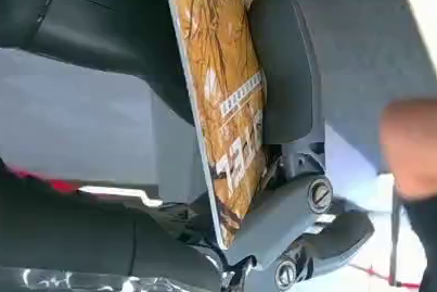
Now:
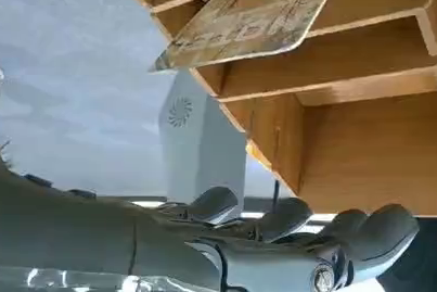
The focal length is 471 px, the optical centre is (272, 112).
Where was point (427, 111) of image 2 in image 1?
out of view
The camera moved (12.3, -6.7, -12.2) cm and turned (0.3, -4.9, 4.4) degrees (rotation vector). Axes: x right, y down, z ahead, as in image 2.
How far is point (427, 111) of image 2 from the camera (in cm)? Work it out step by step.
Match in image 1: out of view, so can't triangulate
Depth by eye ≈ 24.5 cm
